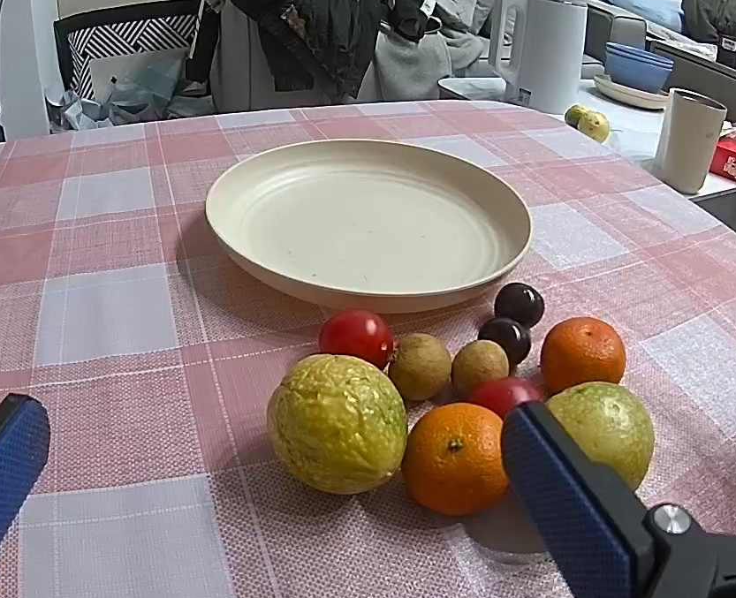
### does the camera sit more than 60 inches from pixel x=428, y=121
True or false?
false

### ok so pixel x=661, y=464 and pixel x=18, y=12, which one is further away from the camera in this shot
pixel x=18, y=12

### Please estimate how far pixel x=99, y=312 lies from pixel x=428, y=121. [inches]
19

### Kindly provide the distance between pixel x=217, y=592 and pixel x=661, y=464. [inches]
8

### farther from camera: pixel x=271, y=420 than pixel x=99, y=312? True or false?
false

